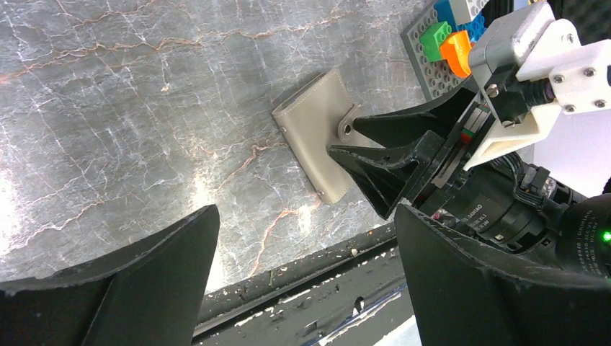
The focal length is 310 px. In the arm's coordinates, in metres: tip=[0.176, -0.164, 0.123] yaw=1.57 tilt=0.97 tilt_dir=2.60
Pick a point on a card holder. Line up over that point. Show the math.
Card holder: pixel (315, 115)
Spot straight below the gripper: (216, 186)
Error right in the picture ≈ 0.085 m
Error up in the picture ≈ 0.058 m
Picture right, in the arm's axes = (cos(yaw), sin(yaw)) = (cos(1.57), sin(1.57)) = (0.001, 1.000)
Picture up, in the arm's axes = (-sin(yaw), cos(yaw)) = (-1.000, 0.001)
Move = error right * picture right + error up * picture up = 0.085 * (0.001, 1.000) + 0.058 * (-1.000, 0.001) = (-0.058, 0.085) m
Target = tip + move = (0.176, -0.164) + (-0.058, 0.085) = (0.118, -0.079) m
Distance to move = sqrt((-0.058)^2 + 0.085^2) = 0.103 m
Lined up already (within 0.02 m)? 0.103 >= 0.02, so no
